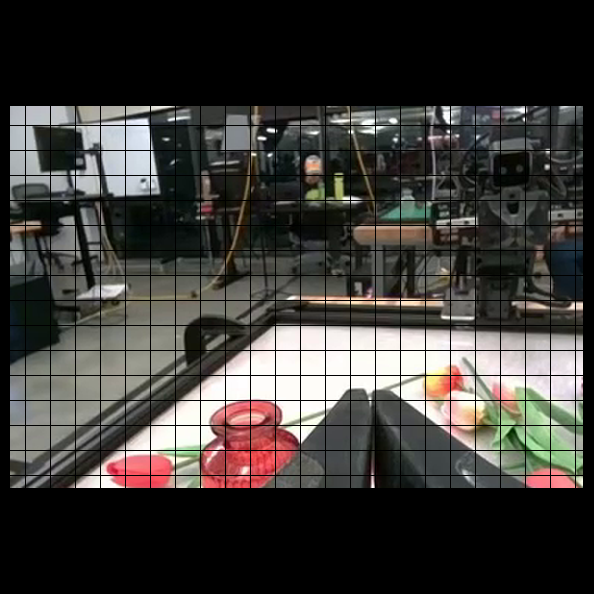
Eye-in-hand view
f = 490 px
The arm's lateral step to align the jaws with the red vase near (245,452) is 5 cm left.
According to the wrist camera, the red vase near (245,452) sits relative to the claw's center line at 7 cm down.
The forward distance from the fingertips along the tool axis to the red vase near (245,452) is 9 cm.
